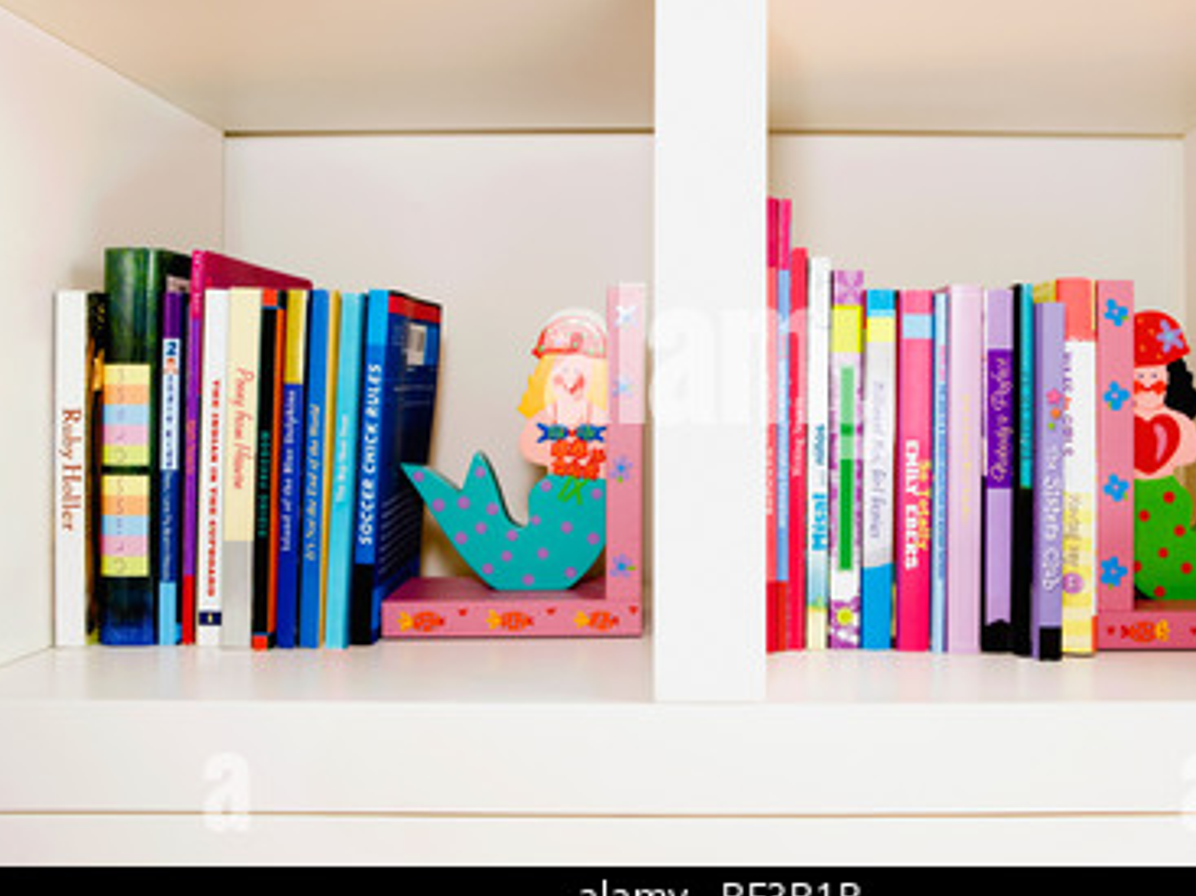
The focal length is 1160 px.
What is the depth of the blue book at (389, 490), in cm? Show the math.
Endpoints: (400, 291), (378, 637)
True span: about 29.2 cm
Apparent span = sqrt((400 - 378)^2 + (637 - 291)^2) = 347 px
Distance = focal length * true span / apparent span = 1160 * 29.2 / 347 = 97.6 cm
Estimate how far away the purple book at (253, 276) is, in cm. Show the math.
Endpoints: (209, 250), (189, 642)
True span: about 32.0 cm
Apparent span = sqrt((209 - 189)^2 + (642 - 250)^2) = 393 px
Distance = focal length * true span / apparent span = 1160 * 32.0 / 393 = 94.5 cm
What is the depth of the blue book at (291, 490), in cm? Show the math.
Endpoints: (297, 289), (286, 648)
True span: about 29.1 cm
Apparent span = sqrt((297 - 286)^2 + (648 - 289)^2) = 359 px
Distance = focal length * true span / apparent span = 1160 * 29.1 / 359 = 94.0 cm
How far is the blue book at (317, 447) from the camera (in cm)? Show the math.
Endpoints: (324, 289), (310, 648)
True span: about 29.2 cm
Apparent span = sqrt((324 - 310)^2 + (648 - 289)^2) = 359 px
Distance = focal length * true span / apparent span = 1160 * 29.2 / 359 = 94.4 cm
